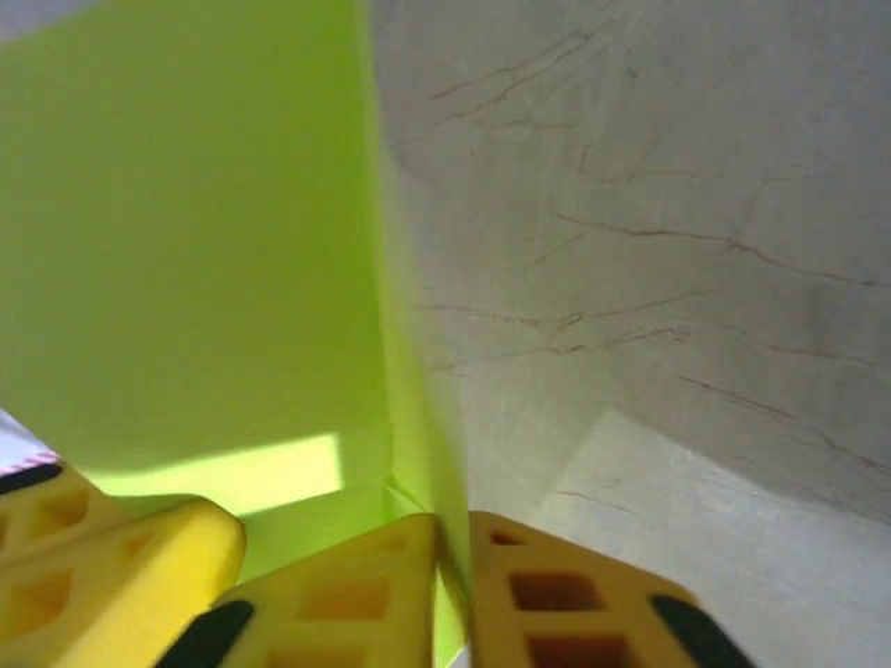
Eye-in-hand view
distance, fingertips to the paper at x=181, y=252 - 65mm
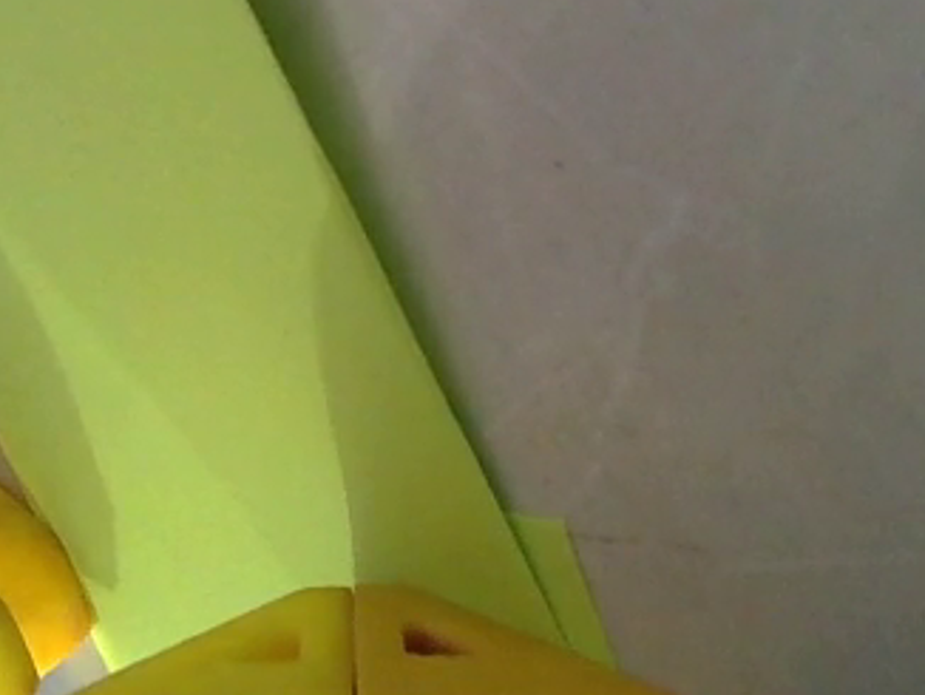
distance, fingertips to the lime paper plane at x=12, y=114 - 58mm
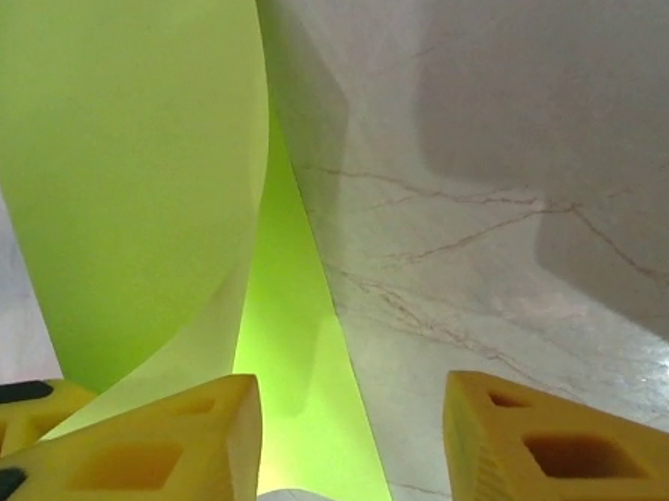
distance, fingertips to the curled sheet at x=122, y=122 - 114mm
